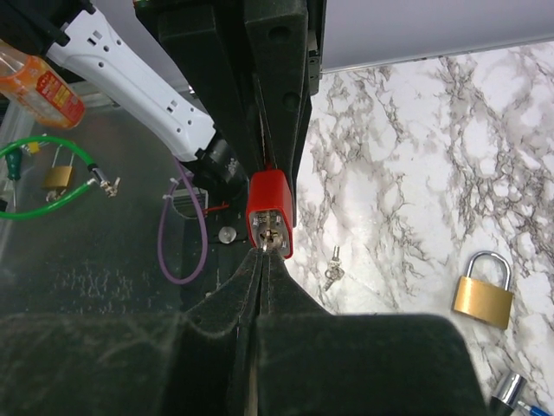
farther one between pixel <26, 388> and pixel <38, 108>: pixel <38, 108>
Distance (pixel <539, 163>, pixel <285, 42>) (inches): 22.8
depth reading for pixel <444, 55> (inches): 25.6
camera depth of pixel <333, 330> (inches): 1.3
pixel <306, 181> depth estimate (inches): 23.0
